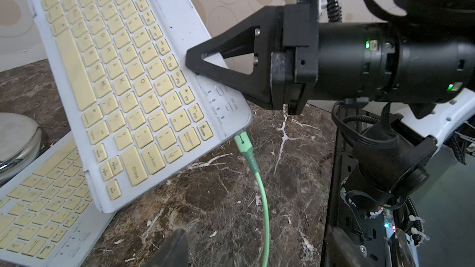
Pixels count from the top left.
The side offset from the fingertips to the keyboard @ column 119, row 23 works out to 13.1 cm to the left.
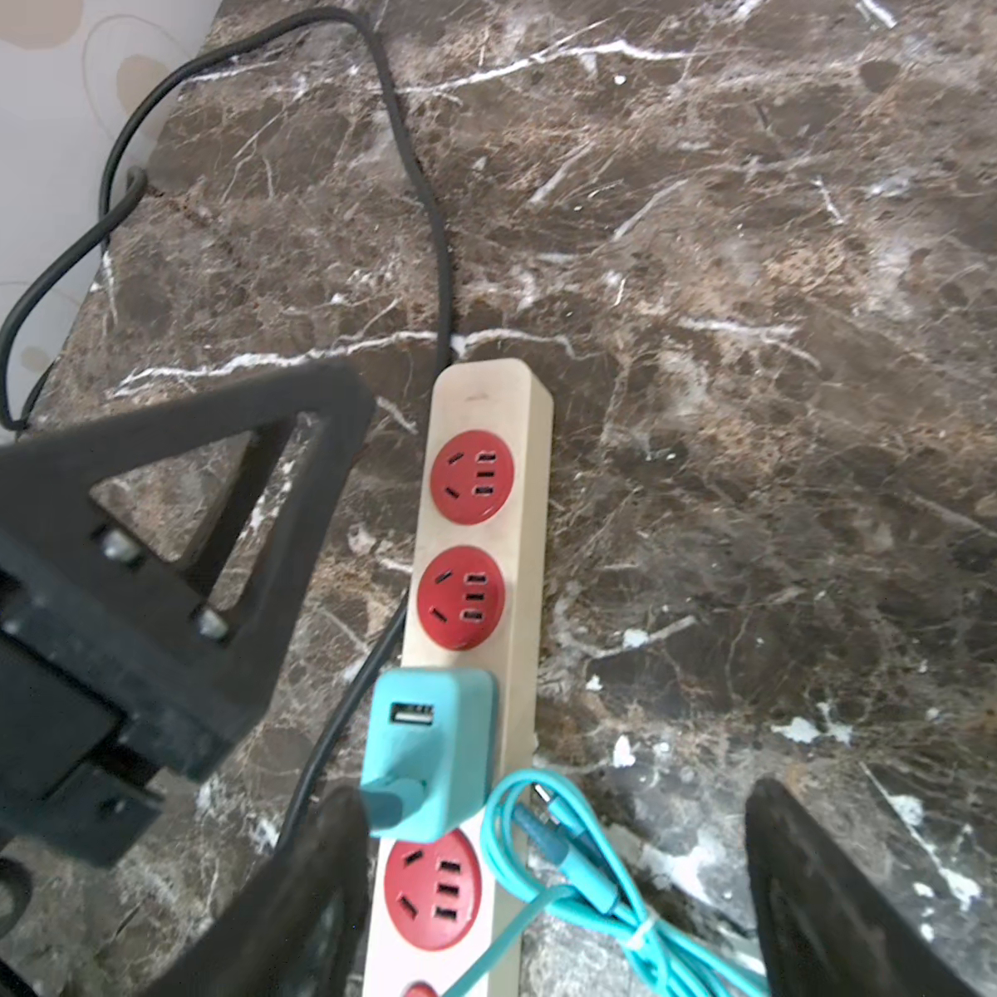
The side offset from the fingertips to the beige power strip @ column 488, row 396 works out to 2.9 cm to the left.
